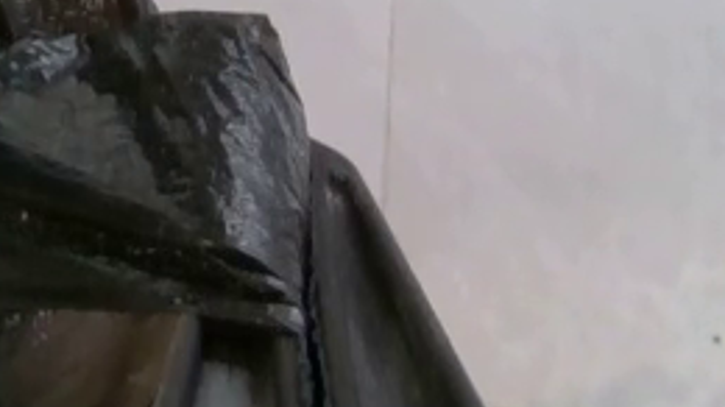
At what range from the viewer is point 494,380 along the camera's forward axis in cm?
49.4

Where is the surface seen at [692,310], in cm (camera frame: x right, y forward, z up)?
(17.1, 50.5, -5.7)

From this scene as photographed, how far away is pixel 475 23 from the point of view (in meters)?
0.527

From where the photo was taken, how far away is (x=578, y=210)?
20.14 inches

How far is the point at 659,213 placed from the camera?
1.683 ft

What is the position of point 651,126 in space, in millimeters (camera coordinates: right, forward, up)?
(154, 521, 42)

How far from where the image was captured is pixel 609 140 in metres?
0.519

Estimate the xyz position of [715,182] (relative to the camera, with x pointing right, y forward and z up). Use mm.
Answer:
(186, 517, 11)

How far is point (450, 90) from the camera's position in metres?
0.520

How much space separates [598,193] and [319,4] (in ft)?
0.614

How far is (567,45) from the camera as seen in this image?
52.7 centimetres

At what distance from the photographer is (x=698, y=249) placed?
0.510 m

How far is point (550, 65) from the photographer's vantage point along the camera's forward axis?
0.525 m
